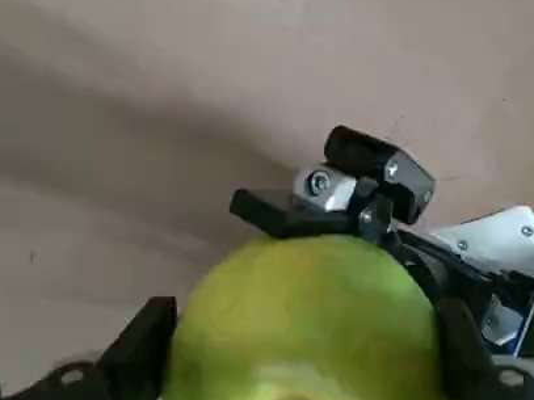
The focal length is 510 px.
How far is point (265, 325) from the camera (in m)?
0.12
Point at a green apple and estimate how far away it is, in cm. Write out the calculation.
Position in the image: (303, 345)
Endpoints: (172, 344), (436, 344)
Span in pixels = 436 - 172 = 264 px
Actual span ≈ 6.7 cm
Distance from the camera = focal length * actual span / span in pixels = 510 * 6.7 / 264 = 12.9 cm
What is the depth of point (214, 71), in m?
0.42
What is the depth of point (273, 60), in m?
0.44
